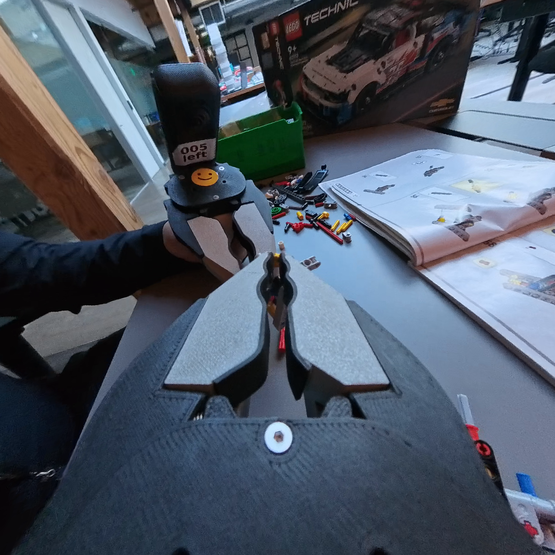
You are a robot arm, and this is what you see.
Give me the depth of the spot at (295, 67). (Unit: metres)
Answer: 0.583 m
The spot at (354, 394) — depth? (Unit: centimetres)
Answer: 6.2 cm
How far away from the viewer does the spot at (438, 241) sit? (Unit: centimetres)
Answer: 22.0 cm
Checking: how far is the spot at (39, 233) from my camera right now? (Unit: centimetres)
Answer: 328.0 cm
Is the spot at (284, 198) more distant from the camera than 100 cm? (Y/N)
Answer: N
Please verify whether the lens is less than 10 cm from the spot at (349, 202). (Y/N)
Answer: N
